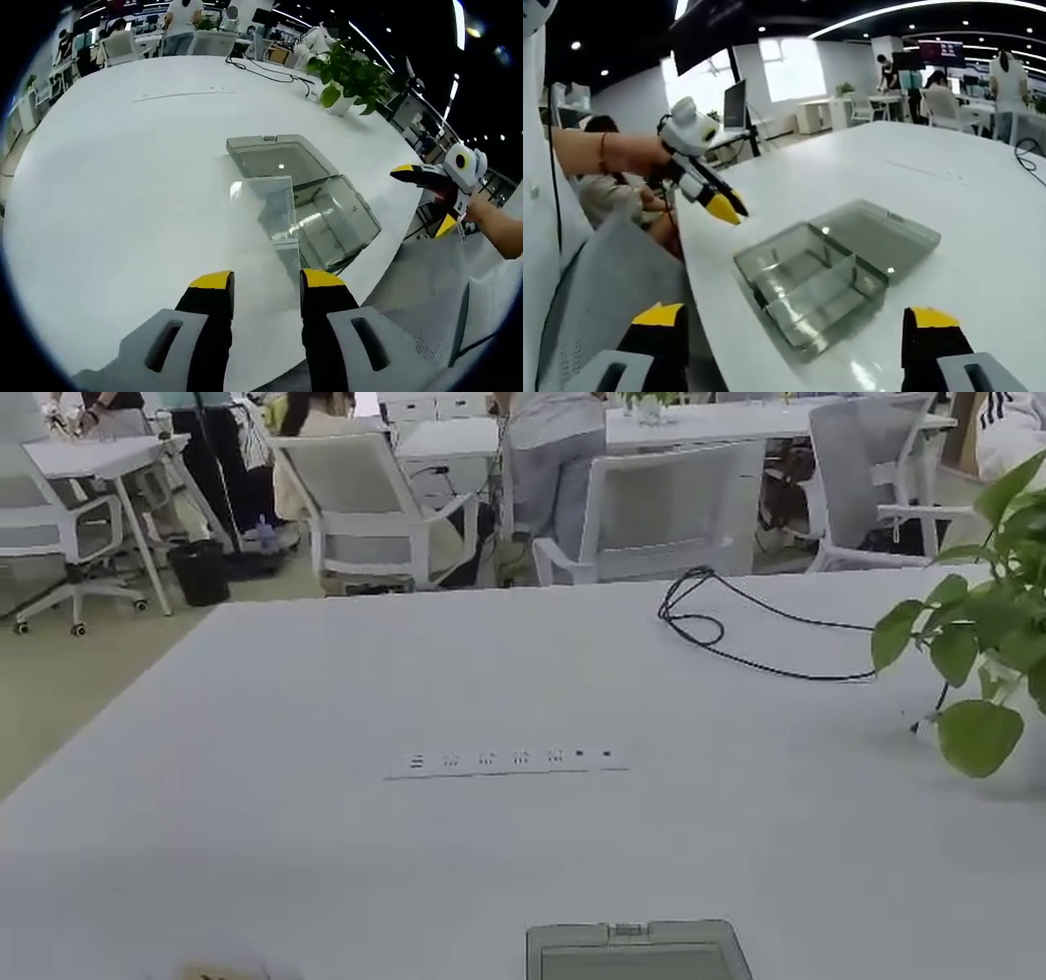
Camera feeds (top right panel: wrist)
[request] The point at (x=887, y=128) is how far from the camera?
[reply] 99.9 cm
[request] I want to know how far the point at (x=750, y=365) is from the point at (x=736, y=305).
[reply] 9.3 cm
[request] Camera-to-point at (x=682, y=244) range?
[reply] 43.0 cm
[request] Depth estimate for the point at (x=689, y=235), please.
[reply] 45.4 cm
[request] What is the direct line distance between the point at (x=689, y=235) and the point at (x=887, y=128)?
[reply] 101.2 cm
